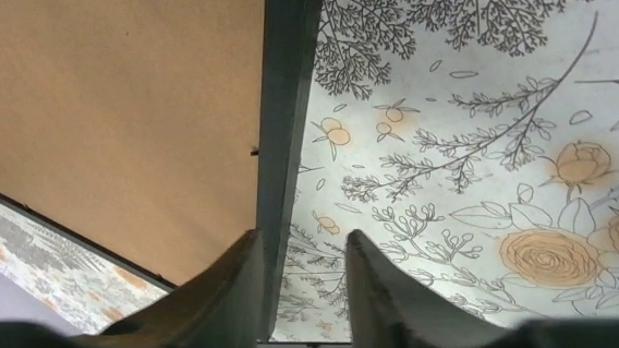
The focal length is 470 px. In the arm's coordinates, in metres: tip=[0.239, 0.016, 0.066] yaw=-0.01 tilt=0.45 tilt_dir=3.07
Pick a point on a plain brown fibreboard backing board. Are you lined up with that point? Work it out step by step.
Plain brown fibreboard backing board: pixel (62, 25)
Where the gripper would land: (374, 114)
Error right in the picture ≈ -0.155 m
Error up in the picture ≈ 0.005 m
Picture right, in the arm's axes = (cos(yaw), sin(yaw)) = (cos(-0.01), sin(-0.01)) = (1.000, -0.010)
Picture up, in the arm's axes = (-sin(yaw), cos(yaw)) = (0.010, 1.000)
Move = error right * picture right + error up * picture up = -0.155 * (1.000, -0.010) + 0.005 * (0.010, 1.000) = (-0.155, 0.007) m
New position = tip + move = (0.239, 0.016) + (-0.155, 0.007) = (0.084, 0.023) m
Distance to move = sqrt((-0.155)^2 + 0.007^2) = 0.155 m
Lined up (within 0.02 m)? 0.155 >= 0.02, so no
